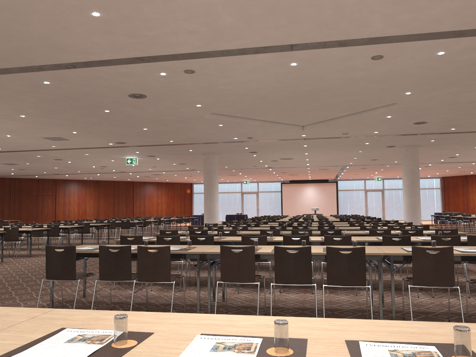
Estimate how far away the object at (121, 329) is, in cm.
168.7
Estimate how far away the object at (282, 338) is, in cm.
157.4
